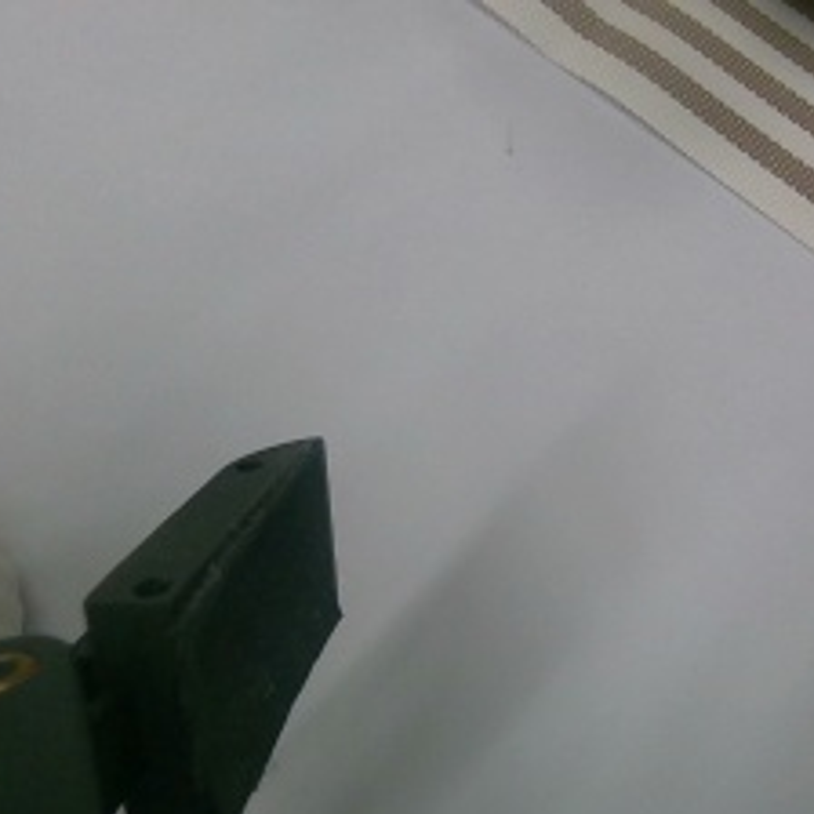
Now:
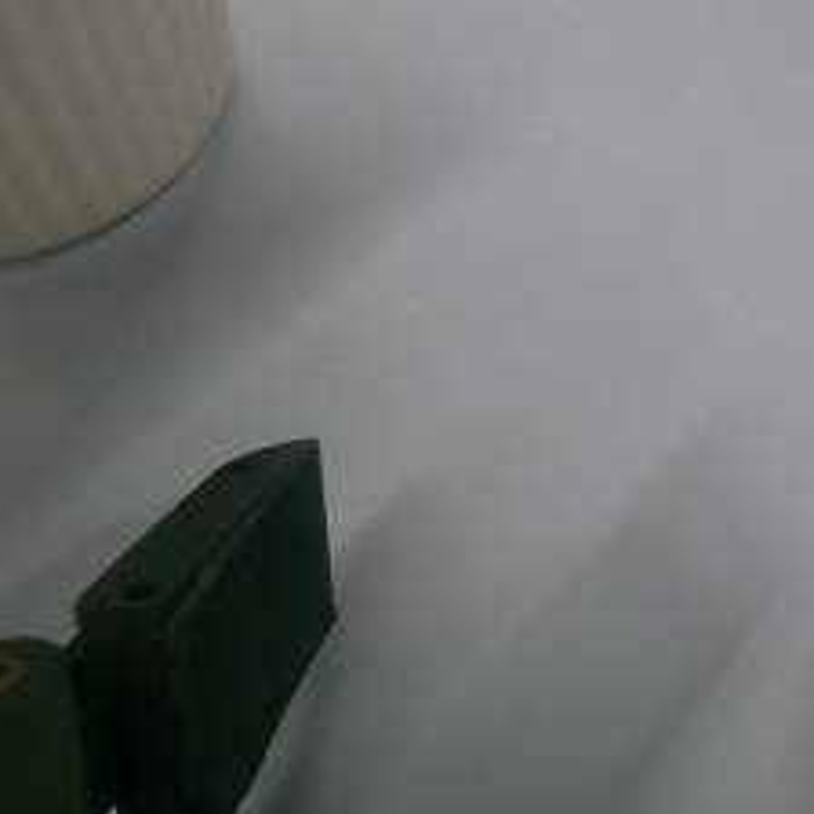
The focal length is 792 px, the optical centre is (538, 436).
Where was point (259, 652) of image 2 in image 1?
on the gripper
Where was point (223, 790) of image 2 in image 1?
on the gripper
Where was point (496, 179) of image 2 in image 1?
[346, 737]
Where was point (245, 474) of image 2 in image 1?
on the gripper
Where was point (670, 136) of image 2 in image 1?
[548, 638]
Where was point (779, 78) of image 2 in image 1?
[672, 531]
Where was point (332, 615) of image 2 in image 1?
on the gripper
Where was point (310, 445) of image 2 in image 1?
on the gripper
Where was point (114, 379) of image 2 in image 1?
out of view
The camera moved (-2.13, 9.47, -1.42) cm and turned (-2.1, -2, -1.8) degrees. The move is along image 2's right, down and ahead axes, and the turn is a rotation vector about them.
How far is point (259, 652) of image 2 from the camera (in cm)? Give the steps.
Match in image 1: it moves with the camera, so can't triangulate
Depth by eye ≈ 7.6 cm
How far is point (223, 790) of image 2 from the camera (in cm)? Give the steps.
Match in image 1: it moves with the camera, so can't triangulate
Depth by eye ≈ 6.9 cm
